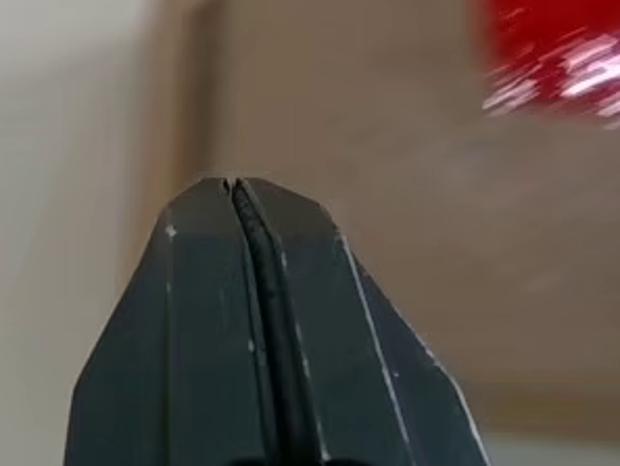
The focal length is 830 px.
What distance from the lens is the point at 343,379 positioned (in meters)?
0.064

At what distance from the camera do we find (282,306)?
68 mm

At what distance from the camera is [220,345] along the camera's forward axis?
6.4 cm

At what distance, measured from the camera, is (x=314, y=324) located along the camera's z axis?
0.219ft

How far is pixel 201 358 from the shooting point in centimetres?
6.3

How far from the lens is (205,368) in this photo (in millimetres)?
62

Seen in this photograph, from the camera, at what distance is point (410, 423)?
0.207ft
